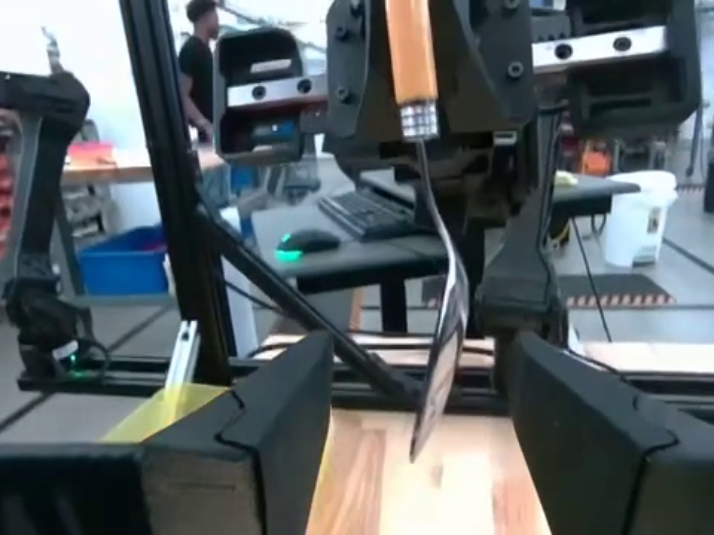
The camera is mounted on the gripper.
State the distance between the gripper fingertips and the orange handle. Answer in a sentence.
Measured from the fingertips, the orange handle is 82 mm away.
